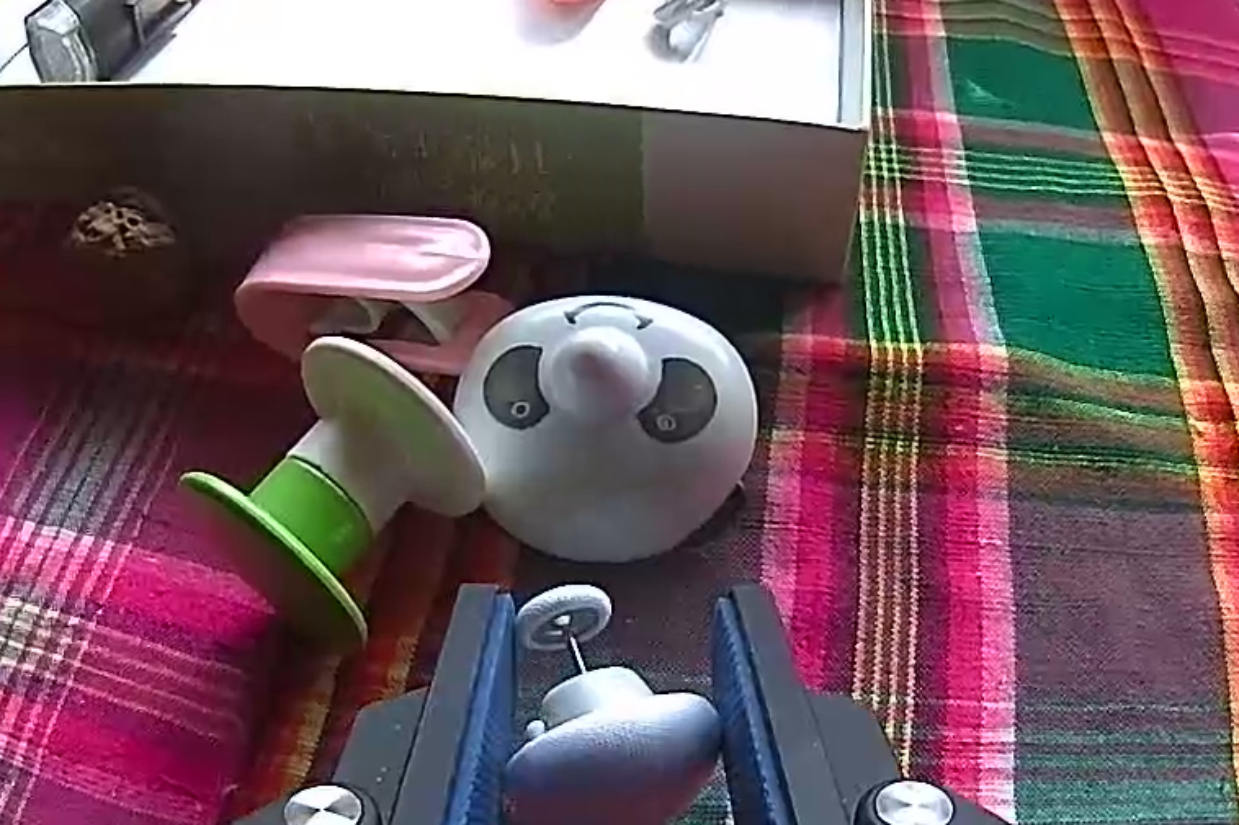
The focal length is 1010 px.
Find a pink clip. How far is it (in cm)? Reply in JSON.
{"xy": [324, 276], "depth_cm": 15.8}
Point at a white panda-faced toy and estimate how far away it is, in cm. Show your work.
Pixel: (605, 415)
Endpoints: (605, 296), (605, 561)
Size in the image = 561 - 296 = 265 px
Actual size ≈ 3.9 cm
Depth = focal length × actual size / size in the image = 1010 × 3.9 / 265 = 14.9 cm
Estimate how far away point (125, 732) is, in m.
0.131
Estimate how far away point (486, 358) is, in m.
0.153
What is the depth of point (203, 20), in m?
0.259
